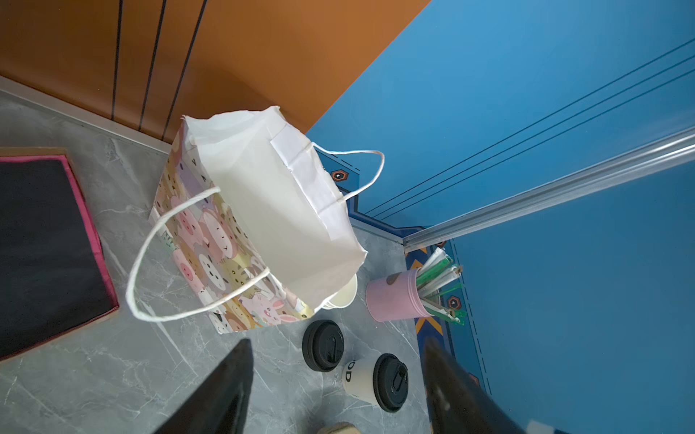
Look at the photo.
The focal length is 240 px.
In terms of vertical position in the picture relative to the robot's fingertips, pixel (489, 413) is further down.
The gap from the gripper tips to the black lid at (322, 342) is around 42.9 centimeters.
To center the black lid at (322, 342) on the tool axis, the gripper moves 3.4 centimeters left and 34.1 centimeters down.
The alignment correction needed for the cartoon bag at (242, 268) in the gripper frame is 10.2 centimeters left and 7.6 centimeters down.
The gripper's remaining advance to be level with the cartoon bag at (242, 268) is 14.1 centimeters.
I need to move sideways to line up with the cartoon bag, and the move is 10.2 centimeters left.
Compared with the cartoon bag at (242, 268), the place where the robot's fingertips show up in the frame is lower.
